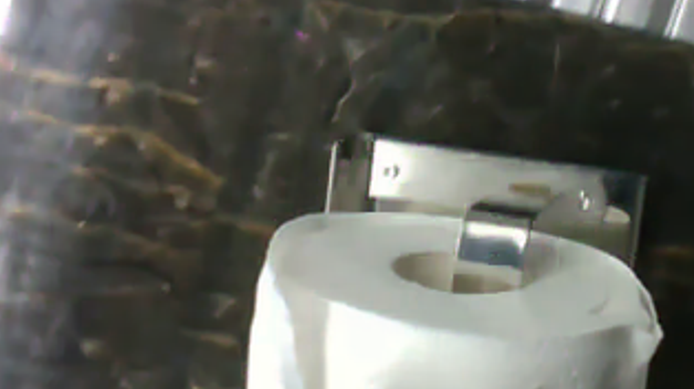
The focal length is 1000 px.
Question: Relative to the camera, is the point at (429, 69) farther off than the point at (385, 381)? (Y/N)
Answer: Y

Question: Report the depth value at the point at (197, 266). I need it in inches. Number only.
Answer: 13.8

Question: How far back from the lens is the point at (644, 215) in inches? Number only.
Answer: 12.8

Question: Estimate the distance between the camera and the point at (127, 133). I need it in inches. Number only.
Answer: 13.7

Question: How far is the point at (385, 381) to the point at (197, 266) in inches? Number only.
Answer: 7.3

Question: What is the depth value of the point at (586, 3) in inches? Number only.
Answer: 12.6

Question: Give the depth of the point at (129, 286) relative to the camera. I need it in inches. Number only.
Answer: 14.0

